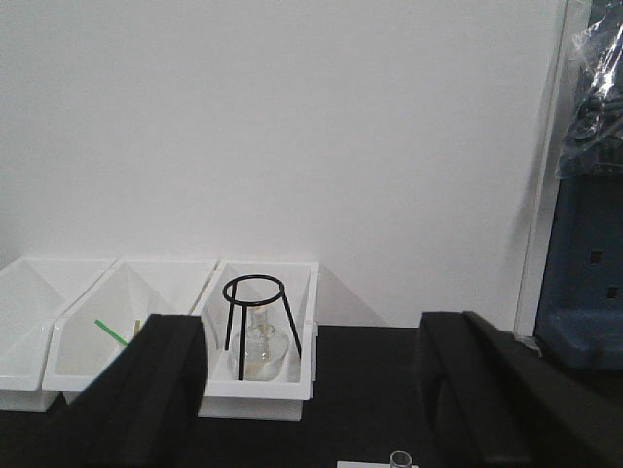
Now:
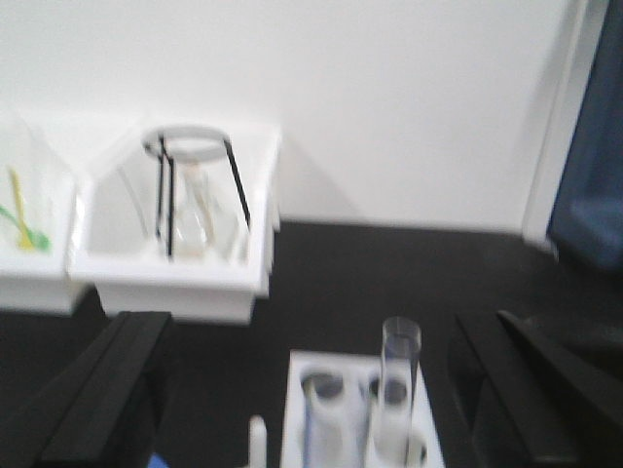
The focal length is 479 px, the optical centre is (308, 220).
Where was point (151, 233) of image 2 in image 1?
[221, 345]
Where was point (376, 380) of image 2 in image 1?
out of view
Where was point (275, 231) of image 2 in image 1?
[315, 338]
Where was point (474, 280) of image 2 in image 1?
hidden
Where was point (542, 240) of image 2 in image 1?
[529, 340]
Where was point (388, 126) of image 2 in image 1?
[400, 255]
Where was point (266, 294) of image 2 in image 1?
[311, 397]
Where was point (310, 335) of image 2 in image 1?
[345, 432]
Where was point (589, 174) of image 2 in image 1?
[561, 291]
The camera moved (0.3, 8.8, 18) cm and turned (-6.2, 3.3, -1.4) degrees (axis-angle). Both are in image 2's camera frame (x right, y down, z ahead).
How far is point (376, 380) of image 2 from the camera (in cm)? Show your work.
Same point in image 1: out of view, so can't triangulate
Depth ≈ 24.9 cm
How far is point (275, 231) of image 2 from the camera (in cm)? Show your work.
Same point in image 1: (315, 338)
Lens distortion: small
Corrected for the turn = (315, 338) rotated by (6.2, -3.3, 1.4) degrees = (285, 284)
Disparity in y = 284 - 231 = 53 px
Pixels from centre = 284 - 220 = 64 px
Depth = (focal length × move down - pixels from centre × move ahead) / disparity = (479 × 8.8 - 64 × 18) / 53 = (4215.2 - 1152) / 53 = 3063.2 / 53 = 57.8 cm
